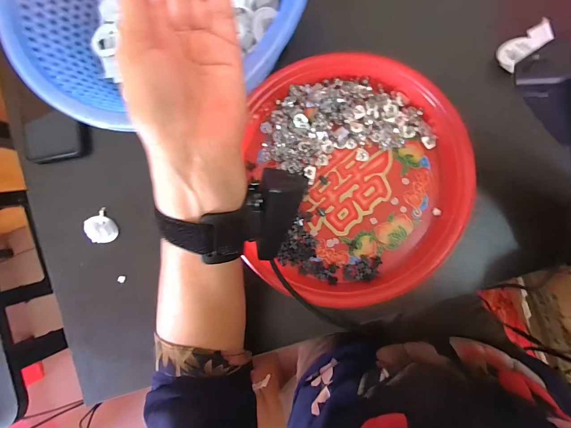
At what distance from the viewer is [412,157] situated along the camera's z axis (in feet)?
1.08

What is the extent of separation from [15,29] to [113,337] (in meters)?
0.32

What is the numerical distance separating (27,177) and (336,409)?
1.500 feet

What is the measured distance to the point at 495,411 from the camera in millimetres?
318

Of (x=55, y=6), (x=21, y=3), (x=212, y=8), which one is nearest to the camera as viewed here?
(x=212, y=8)

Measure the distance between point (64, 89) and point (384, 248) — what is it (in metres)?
0.33

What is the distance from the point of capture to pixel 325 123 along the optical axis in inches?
13.32

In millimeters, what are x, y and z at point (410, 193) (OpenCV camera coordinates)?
(126, -21, 329)

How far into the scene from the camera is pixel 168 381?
27.0cm

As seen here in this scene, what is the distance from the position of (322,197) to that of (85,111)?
0.763 feet

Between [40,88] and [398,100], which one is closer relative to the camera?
[40,88]

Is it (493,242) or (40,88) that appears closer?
(40,88)

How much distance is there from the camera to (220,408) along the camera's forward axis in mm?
266

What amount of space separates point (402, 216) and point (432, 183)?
1.77 inches

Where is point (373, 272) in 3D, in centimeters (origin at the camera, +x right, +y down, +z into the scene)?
(8.8, 5.9, 32.8)

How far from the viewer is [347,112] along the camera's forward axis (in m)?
0.33

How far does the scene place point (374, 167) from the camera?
334mm

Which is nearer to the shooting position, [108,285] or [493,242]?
[493,242]

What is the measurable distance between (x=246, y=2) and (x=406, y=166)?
233 mm

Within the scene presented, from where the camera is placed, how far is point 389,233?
1.084ft

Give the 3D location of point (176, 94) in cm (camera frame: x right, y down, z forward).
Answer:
(-6.1, -6.7, 18.3)

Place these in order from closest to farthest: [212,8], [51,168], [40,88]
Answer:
[212,8]
[40,88]
[51,168]

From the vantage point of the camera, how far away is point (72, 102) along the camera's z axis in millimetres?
282
